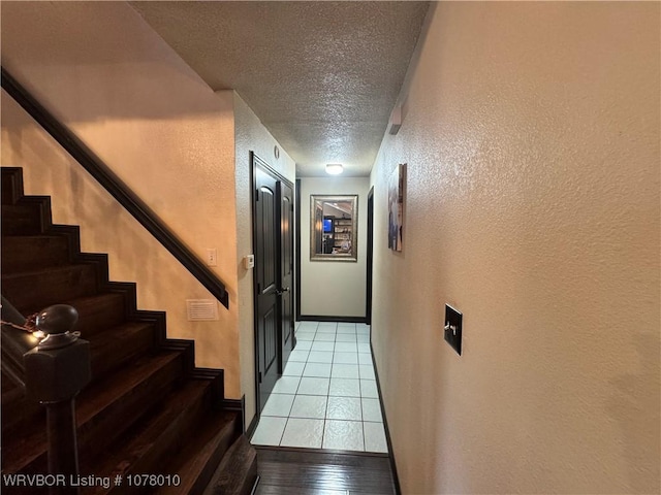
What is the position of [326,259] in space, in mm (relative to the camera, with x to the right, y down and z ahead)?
(-58, 192, 4742)

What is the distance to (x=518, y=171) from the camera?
57cm

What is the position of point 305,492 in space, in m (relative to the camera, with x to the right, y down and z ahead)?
(-0.15, 1.45, 1.73)

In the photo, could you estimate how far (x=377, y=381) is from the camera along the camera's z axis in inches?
114

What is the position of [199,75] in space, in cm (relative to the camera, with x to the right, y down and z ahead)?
(-77, -101, 172)

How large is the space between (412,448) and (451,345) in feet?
2.65

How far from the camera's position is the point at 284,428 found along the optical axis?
225 centimetres

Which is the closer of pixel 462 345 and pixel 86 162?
pixel 462 345

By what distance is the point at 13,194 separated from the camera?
6.60 feet

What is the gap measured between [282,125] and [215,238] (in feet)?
3.70

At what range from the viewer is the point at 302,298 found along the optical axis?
485 centimetres

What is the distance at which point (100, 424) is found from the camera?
1.37m

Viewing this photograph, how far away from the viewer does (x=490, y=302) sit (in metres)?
0.68

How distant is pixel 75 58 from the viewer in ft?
6.15

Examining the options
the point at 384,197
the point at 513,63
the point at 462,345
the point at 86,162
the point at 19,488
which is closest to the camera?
the point at 513,63

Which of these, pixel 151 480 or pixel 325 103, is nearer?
pixel 151 480

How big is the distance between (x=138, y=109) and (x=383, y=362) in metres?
2.65

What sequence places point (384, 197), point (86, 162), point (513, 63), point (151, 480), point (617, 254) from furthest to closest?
point (384, 197) → point (86, 162) → point (151, 480) → point (513, 63) → point (617, 254)

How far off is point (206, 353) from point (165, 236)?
839 millimetres

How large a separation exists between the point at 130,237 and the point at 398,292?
186 centimetres

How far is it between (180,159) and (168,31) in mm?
801

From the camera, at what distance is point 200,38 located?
134 cm

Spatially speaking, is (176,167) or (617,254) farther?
(176,167)
